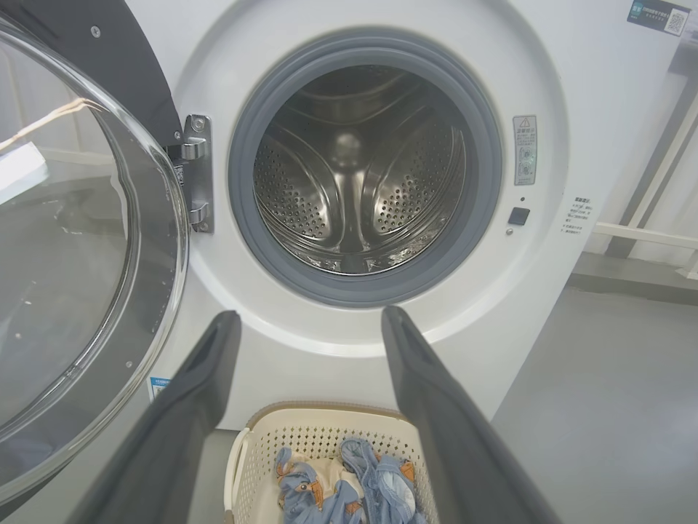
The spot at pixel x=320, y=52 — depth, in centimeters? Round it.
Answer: 35
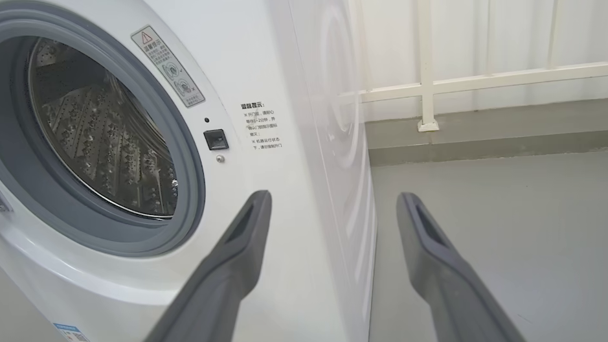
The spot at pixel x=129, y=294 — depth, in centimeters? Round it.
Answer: 50
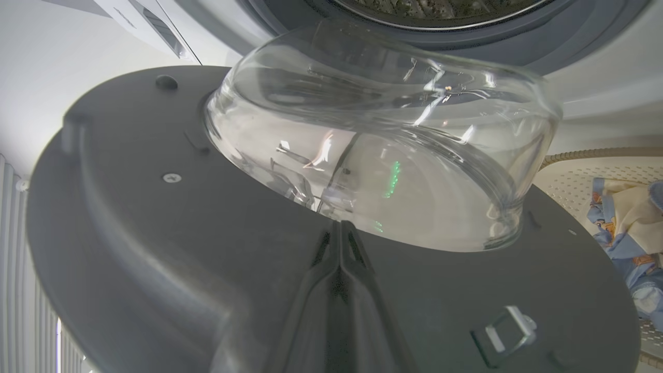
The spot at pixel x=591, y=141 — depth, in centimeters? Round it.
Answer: 32
